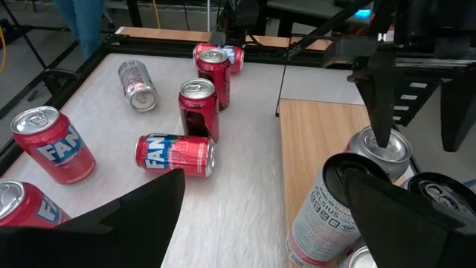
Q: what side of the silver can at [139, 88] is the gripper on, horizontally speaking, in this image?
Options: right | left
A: right
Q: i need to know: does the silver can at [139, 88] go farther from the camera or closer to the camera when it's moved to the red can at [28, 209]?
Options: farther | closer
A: closer
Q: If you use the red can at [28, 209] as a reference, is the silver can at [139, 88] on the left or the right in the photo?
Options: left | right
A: right
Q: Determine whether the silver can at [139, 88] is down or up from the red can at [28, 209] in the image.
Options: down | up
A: up
